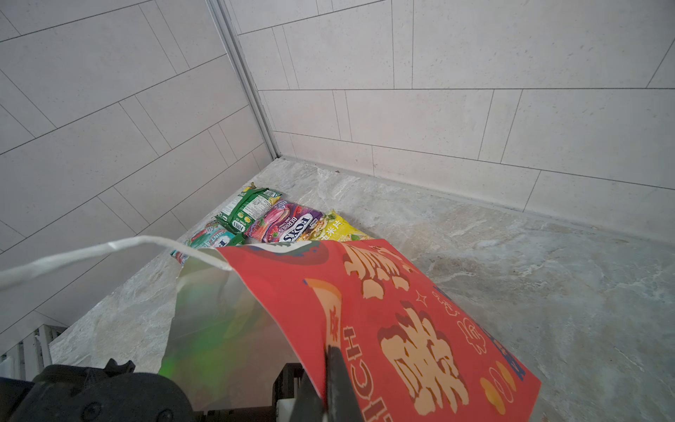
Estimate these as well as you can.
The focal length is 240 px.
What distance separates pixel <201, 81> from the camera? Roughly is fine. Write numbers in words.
sixty-five centimetres
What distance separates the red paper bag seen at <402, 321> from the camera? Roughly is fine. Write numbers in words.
fifteen centimetres
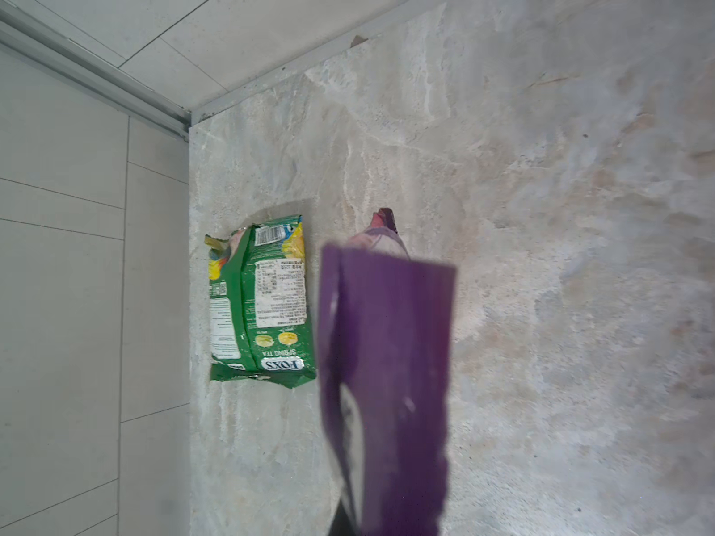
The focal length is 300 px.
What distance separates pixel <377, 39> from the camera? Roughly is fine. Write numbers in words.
thirty centimetres
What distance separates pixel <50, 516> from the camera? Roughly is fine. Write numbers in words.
twenty-nine centimetres
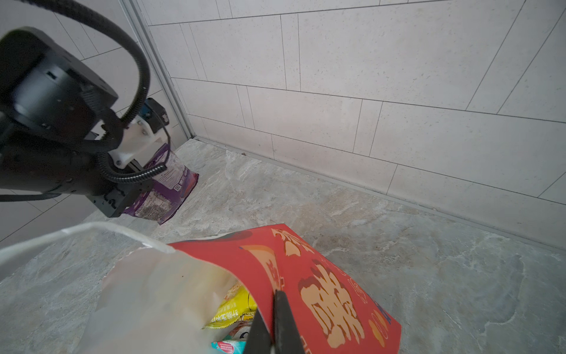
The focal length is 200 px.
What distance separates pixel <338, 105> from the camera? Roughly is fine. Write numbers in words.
forty-two centimetres
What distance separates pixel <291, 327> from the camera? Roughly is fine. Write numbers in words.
seven centimetres
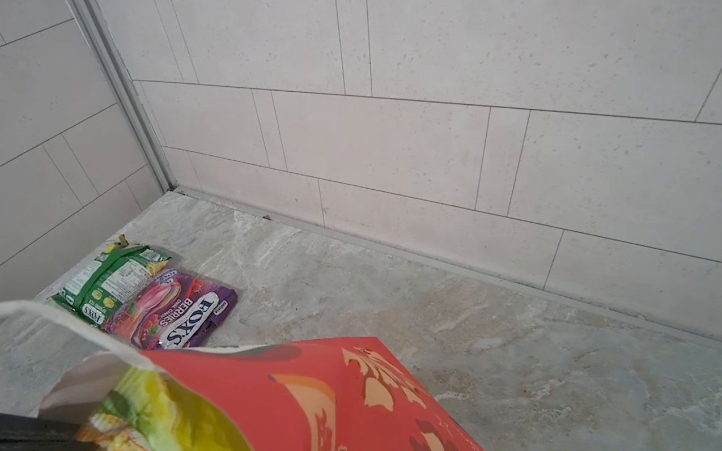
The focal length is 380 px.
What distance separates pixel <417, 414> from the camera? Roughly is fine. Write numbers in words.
seventeen centimetres
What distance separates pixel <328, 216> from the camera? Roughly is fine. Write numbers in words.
sixty-six centimetres
